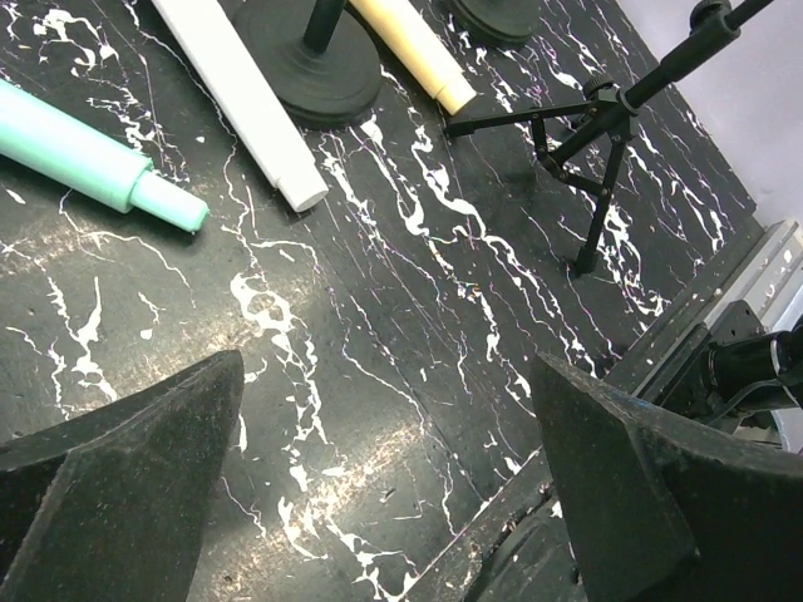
How far are the fingers' ends from the stand seen at x=609, y=112? [mm]

293 mm

